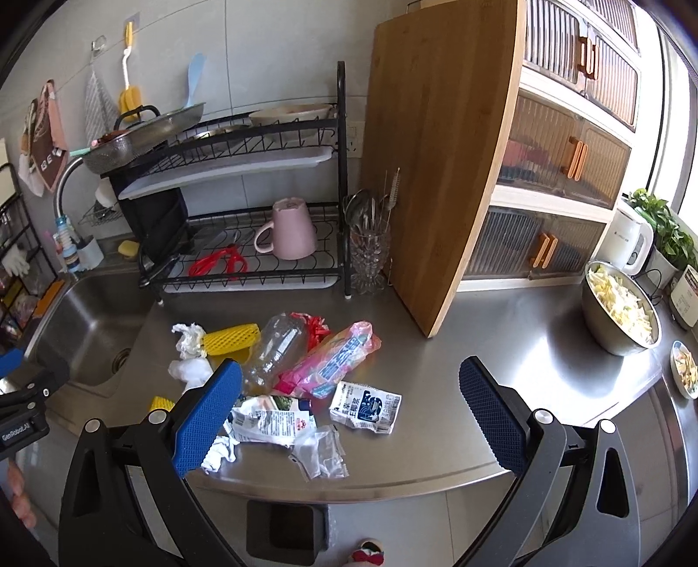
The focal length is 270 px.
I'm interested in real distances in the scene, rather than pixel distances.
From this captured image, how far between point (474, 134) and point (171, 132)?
1.504ft

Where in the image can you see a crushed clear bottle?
[277,349]

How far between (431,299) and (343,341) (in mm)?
145

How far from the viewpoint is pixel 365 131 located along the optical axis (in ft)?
1.646

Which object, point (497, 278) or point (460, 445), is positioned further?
point (497, 278)

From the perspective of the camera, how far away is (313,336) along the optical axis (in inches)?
16.02

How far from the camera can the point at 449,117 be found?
0.265 metres

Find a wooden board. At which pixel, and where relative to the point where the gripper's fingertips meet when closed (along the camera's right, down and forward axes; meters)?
(436, 166), offset (0.115, -0.196, 0.188)

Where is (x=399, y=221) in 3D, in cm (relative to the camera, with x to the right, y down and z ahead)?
(8.6, -11.0, 44.1)

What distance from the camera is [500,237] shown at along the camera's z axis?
42.1 centimetres

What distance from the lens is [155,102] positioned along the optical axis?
0.386 meters

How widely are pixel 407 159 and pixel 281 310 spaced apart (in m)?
0.332

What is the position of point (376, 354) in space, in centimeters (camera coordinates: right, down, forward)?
(4.3, 10.4, 40.4)

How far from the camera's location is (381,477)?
0.265 meters

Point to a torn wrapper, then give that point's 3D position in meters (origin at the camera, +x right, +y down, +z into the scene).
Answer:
(271, 425), at (-0.091, 0.163, 0.275)

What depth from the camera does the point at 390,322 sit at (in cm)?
45.0

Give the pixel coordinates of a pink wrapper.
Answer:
(334,362)

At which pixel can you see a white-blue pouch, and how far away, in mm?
[366,407], 314 mm

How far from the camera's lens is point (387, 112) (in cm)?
39.7

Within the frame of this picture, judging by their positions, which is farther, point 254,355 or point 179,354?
point 179,354

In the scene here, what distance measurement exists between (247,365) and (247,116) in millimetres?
483

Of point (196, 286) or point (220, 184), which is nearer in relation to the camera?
point (196, 286)
